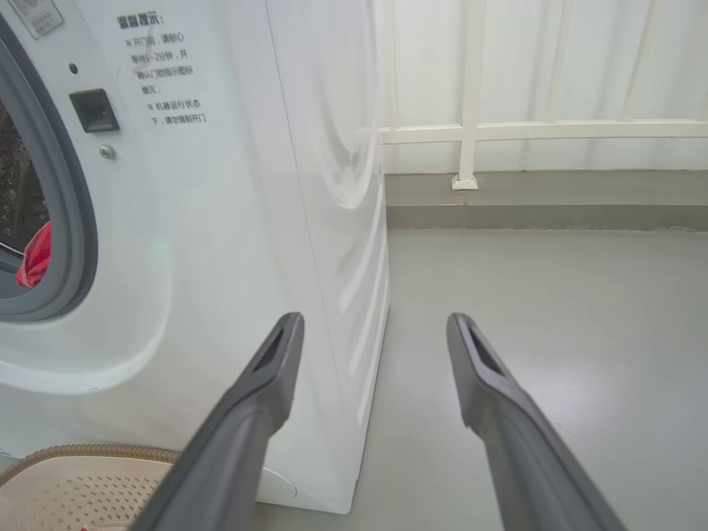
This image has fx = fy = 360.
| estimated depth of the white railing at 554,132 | 87 cm |
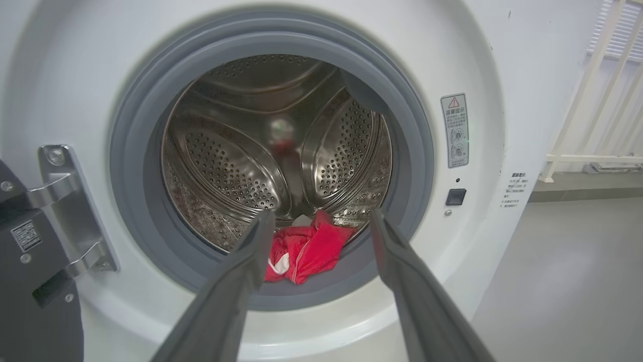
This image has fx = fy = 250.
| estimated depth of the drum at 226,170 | 57 cm |
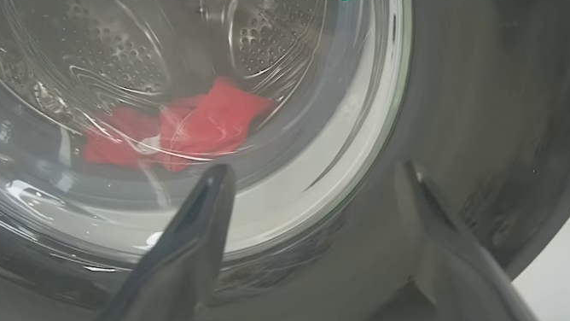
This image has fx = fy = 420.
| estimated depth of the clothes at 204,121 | 37 cm |
